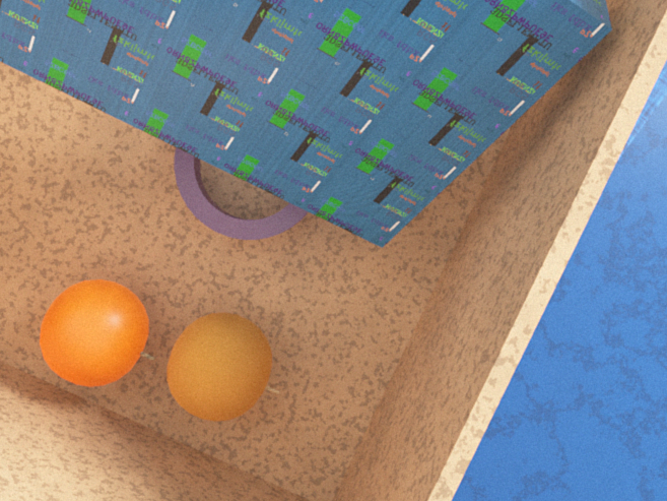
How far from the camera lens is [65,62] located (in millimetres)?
398

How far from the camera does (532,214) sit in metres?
0.363

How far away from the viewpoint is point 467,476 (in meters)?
1.166

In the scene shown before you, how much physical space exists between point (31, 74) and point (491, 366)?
0.295 metres

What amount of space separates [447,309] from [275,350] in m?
0.142

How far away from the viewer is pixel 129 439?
499 millimetres

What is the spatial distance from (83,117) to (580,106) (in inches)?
13.44

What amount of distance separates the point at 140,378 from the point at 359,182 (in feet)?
0.746

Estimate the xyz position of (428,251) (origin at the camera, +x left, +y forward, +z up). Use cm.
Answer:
(-7.0, 52.8, -0.1)

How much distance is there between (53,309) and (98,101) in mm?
142

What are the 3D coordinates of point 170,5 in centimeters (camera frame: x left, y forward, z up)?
(8.1, 36.3, 12.2)

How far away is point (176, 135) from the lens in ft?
1.407

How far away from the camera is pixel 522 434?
3.814ft

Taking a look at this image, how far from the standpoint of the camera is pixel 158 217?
0.526m

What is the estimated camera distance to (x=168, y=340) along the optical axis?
1.741ft

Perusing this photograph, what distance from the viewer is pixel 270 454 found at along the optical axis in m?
0.536

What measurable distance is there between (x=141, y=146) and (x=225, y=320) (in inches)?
5.69

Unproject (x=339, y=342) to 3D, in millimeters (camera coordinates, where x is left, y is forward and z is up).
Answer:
(-5, 531, -68)
